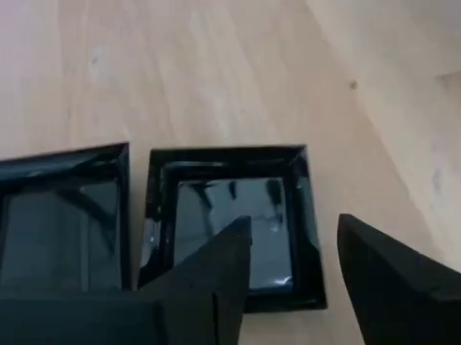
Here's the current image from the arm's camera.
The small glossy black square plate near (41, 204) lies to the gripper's left.
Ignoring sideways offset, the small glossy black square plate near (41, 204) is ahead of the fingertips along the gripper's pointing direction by 12 mm.
